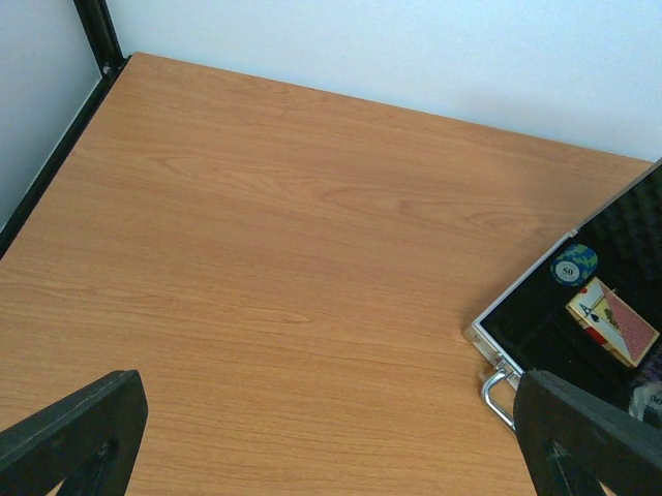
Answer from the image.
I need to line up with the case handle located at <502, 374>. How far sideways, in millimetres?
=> 174 millimetres right
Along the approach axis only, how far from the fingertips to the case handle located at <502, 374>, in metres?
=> 0.243 metres
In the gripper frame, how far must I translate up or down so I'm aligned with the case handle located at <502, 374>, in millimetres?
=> 212 millimetres down
